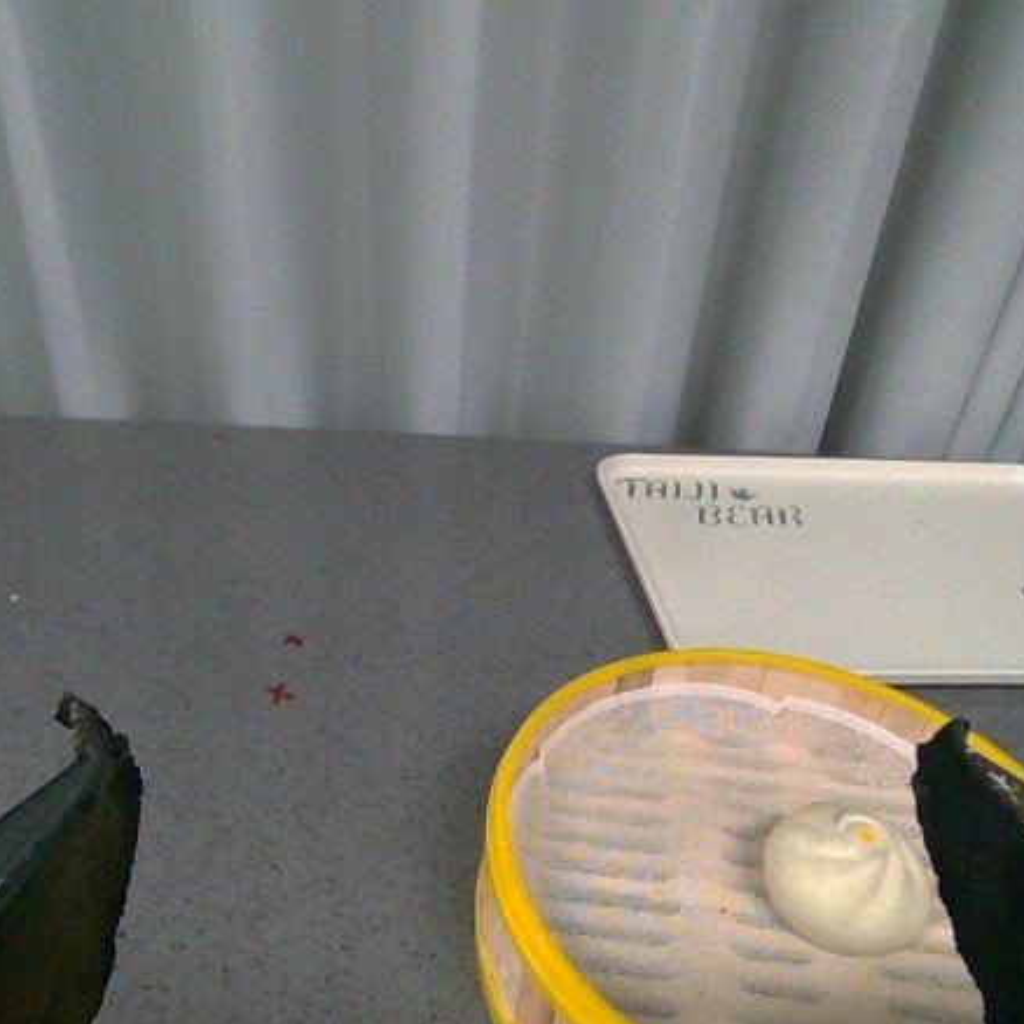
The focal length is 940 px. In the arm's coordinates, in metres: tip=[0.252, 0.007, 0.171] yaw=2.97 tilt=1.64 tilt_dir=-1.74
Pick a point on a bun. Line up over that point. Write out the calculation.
Bun: at (852, 877)
Going straight down, the gripper lands: below the picture
Offset right in the picture ≈ 0.145 m
Offset up in the picture ≈ 0.167 m
Picture right, in the arm's axes = (cos(yaw), sin(yaw)) = (cos(2.97), sin(2.97)) = (-0.985, 0.171)
Picture up, in the arm's axes = (-sin(yaw), cos(yaw)) = (-0.171, -0.985)
Move = offset right × picture right + offset up × picture up = 0.145 × (-0.985, 0.171) + 0.167 × (-0.171, -0.985) = (-0.171, -0.140) m
New position = tip + move = (0.252, 0.007) + (-0.171, -0.140) = (0.081, -0.133) m
Distance to move = √((-0.171)² + (-0.140)²) = 0.221 m
Lined up already (within 0.02 m)? 0.221 ≥ 0.02, so no
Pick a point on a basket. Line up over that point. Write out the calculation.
Basket: at (513, 877)
Going straight down, the gripper lands: below the picture
Offset right in the picture ≈ 0.020 m
Offset up in the picture ≈ 0.138 m
Picture right, in the arm's axes = (cos(yaw), sin(yaw)) = (cos(2.97), sin(2.97)) = (-0.985, 0.171)
Picture up, in the arm's axes = (-sin(yaw), cos(yaw)) = (-0.171, -0.985)
Move = offset right × picture right + offset up × picture up = 0.020 × (-0.985, 0.171) + 0.138 × (-0.171, -0.985) = (-0.043, -0.133) m
New position = tip + move = (0.252, 0.007) + (-0.043, -0.133) = (0.209, -0.126) m
Distance to move = √((-0.043)² + (-0.133)²) = 0.140 m
Lined up already (within 0.02 m)? 0.140 ≥ 0.02, so no
